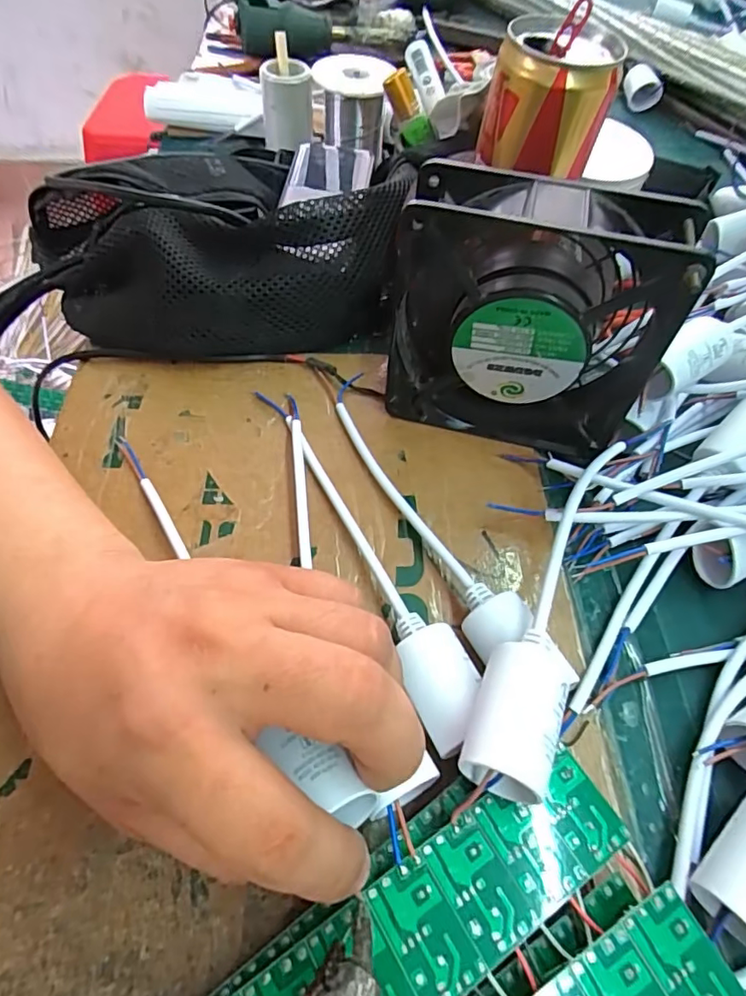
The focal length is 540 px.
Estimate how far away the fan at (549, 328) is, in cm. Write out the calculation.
Opposite edges: (396, 233), (708, 285)
True size ≈ 15.2 cm
Apparent size = √((708 − 396)² + (285 − 233)²) = 316 px
Depth = focal length × true size / apparent size = 540 × 15.2 / 316 = 26.0 cm
